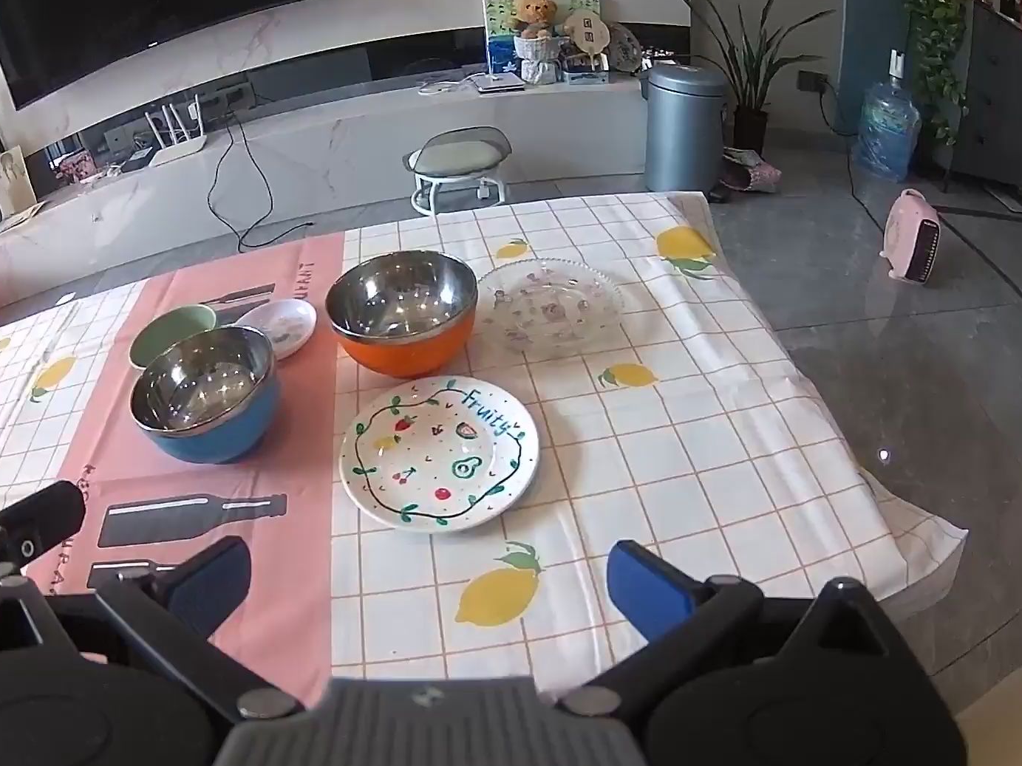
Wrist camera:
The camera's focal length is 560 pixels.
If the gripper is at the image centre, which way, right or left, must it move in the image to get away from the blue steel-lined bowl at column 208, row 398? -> right
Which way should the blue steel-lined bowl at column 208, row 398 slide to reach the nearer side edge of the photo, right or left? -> left
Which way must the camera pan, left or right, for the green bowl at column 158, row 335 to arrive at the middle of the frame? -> left
